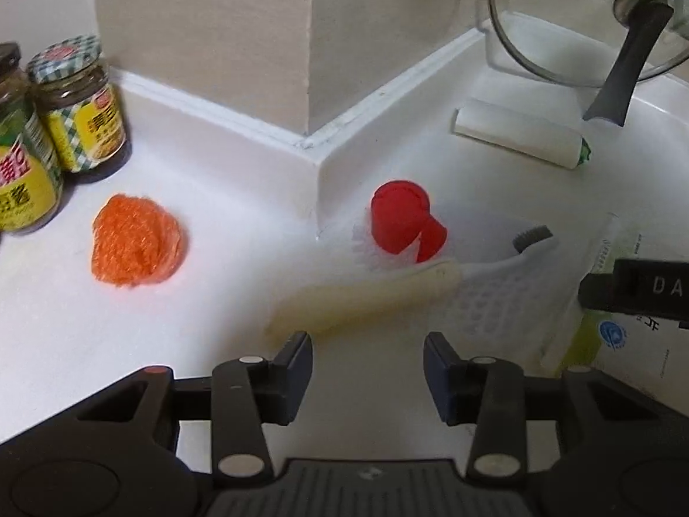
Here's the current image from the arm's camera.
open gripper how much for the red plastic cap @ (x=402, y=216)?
~1.4 inches
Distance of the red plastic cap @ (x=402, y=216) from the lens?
~9.0 inches
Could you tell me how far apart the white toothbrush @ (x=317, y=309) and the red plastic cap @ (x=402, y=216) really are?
~2.6 inches
